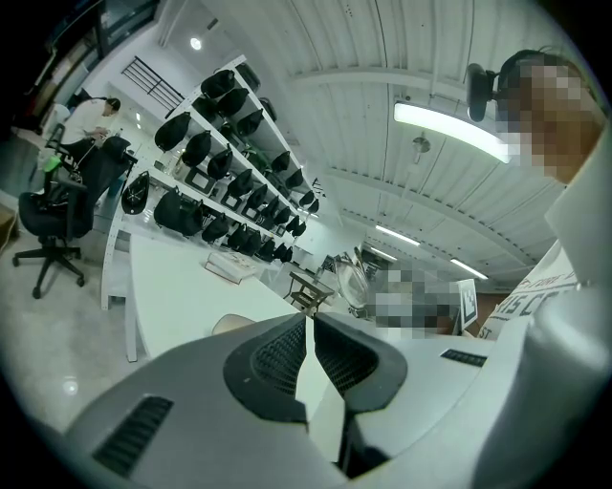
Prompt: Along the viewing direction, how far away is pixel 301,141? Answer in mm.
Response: 2248 mm

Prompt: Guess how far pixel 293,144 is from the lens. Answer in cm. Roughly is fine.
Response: 253 cm

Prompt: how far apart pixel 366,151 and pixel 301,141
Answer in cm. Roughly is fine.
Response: 113 cm

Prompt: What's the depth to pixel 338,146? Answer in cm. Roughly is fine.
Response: 222 cm

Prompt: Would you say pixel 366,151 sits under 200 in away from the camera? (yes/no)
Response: yes

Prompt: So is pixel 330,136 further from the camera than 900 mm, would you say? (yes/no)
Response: yes

